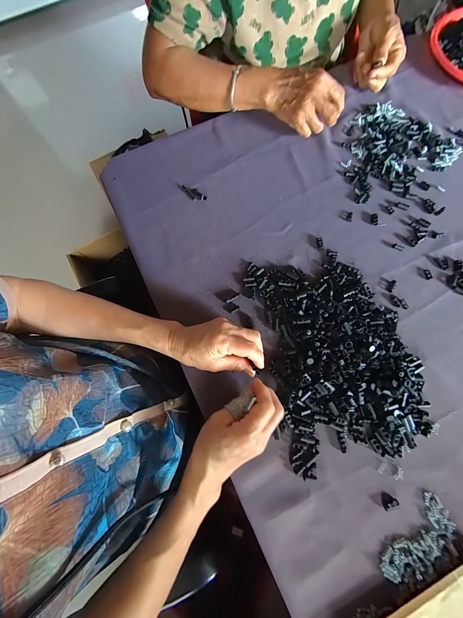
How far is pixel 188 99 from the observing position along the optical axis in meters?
0.44

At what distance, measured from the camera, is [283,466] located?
1.056 feet

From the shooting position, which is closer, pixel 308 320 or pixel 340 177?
pixel 308 320

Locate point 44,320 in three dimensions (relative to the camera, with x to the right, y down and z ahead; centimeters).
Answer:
(-22.7, 1.3, 29.6)

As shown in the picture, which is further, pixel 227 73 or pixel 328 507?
pixel 227 73

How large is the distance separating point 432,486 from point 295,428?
7.25 inches

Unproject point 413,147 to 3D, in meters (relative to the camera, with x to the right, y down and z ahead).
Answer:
(0.327, -0.291, 0.443)

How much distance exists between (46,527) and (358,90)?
78.0 centimetres

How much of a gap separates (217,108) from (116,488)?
1.958ft

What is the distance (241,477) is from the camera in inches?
12.61

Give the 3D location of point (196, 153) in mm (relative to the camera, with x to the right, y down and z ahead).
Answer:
(-64, -283, 443)

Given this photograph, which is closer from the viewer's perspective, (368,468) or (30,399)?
(30,399)

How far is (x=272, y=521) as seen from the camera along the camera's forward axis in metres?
0.31

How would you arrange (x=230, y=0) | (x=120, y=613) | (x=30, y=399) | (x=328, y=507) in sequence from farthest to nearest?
(x=230, y=0)
(x=328, y=507)
(x=120, y=613)
(x=30, y=399)

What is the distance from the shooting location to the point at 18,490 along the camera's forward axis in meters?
0.16

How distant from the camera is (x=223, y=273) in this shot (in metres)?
0.39

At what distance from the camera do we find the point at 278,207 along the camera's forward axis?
0.42m

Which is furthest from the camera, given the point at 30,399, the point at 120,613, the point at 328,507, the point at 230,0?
the point at 230,0

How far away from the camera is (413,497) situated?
1.034 feet

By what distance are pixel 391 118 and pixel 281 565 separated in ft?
2.38

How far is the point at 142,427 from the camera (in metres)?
0.31

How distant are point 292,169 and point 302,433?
0.43 m

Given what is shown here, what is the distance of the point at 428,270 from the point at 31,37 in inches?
100.69
